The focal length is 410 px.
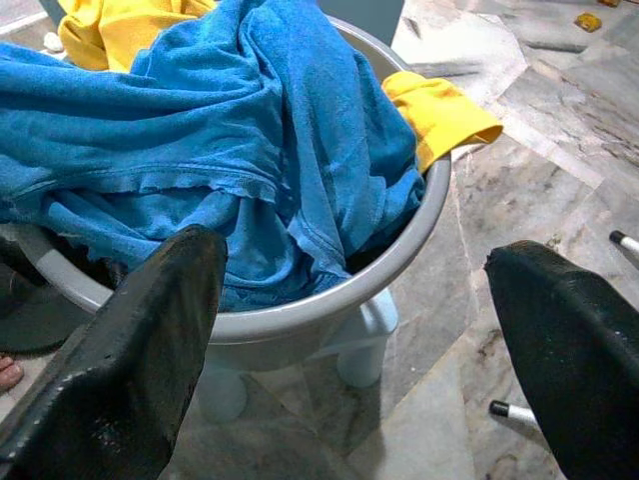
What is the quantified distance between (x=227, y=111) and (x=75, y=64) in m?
0.195

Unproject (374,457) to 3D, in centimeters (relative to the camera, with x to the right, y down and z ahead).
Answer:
(10.2, 40.6, 73.6)

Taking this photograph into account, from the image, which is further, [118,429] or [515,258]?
[515,258]

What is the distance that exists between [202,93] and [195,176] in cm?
4.7

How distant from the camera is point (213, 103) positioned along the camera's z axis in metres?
0.228

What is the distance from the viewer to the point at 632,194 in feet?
3.524

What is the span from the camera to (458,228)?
0.979 m

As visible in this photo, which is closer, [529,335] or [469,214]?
[529,335]

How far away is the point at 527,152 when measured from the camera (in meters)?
1.119

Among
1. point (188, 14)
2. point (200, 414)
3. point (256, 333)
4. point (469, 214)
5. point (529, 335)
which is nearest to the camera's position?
point (529, 335)

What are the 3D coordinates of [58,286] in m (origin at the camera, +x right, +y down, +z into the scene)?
(-0.155, 0.030, 0.236)

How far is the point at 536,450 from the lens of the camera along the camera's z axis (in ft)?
2.501

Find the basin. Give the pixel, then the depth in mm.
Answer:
[399,260], 256 mm

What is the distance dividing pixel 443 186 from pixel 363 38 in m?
0.183

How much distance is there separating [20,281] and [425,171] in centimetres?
88.8

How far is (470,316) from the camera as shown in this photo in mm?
874

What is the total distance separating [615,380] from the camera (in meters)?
0.061

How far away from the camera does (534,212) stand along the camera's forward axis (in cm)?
102.1
